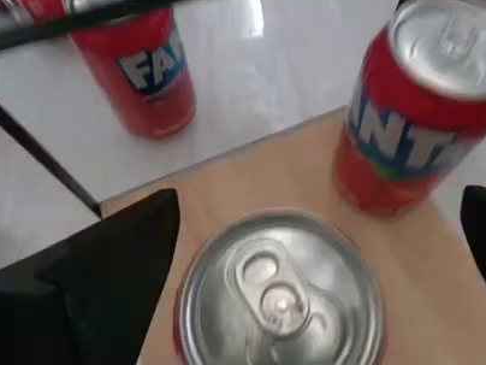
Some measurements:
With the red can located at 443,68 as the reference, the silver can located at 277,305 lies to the left in the picture.
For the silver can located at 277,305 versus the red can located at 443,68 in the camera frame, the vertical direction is down.
